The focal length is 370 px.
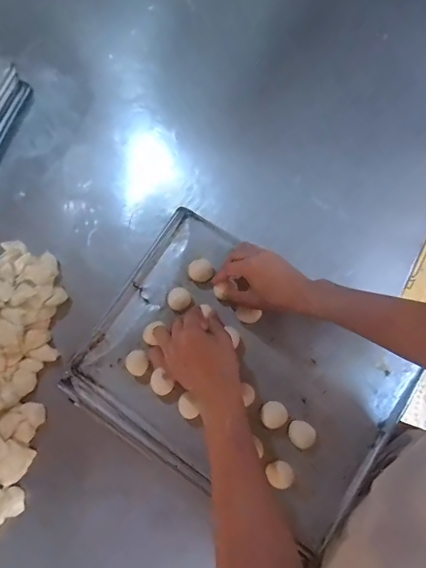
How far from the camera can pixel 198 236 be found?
622 mm

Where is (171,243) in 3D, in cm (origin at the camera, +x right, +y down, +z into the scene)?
(-7.0, -6.8, 62.7)

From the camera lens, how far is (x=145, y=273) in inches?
24.24

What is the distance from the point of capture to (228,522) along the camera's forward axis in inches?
15.07

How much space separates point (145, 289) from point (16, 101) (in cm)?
47.4

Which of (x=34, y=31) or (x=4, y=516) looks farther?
(x=34, y=31)

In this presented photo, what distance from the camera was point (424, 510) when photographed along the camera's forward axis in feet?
1.123

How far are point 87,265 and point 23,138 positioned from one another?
29.9cm

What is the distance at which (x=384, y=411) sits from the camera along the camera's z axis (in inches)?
21.20

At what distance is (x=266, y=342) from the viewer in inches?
22.46

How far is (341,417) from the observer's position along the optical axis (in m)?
0.540

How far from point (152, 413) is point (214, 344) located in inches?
6.72

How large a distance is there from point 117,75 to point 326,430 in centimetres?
78.2

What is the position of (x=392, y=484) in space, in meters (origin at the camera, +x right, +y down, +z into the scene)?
(0.219, 0.245, 0.441)

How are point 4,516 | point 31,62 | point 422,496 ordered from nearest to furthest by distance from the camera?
point 422,496, point 4,516, point 31,62

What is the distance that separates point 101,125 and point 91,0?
11.80 inches

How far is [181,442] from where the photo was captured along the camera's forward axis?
54.9 cm

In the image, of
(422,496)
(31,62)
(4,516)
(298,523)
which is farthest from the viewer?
(31,62)

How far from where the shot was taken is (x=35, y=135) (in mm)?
735

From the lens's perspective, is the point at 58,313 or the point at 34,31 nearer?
the point at 58,313

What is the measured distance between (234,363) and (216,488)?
5.91 inches

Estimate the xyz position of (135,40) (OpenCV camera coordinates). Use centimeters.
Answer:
(-16.2, -50.9, 77.6)

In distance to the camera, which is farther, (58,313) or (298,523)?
(58,313)
